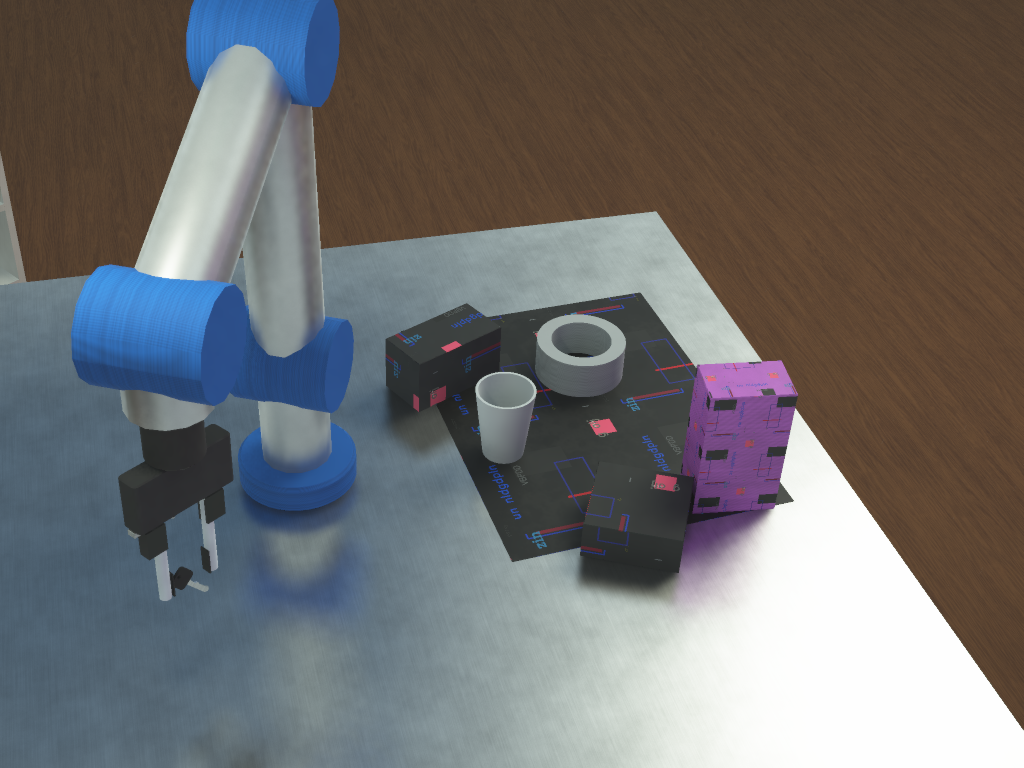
[request] How far is the key at [184, 579] located from the cup at [504, 414] in meters?
[reply] Estimated: 0.43 m.
[request] how far is it the box at [738, 435] to the spot at [411, 346]
Measure in meters.
[reply] That's roughly 0.42 m.
[request] Measure the straight-line distance from the spot at [250, 337] to the spot at [441, 400]. Measure in meters.
[reply] My estimate is 0.33 m.
[request] what depth is the cup at [504, 414] at
Measure in meters.
[reply] Maybe 1.59 m.
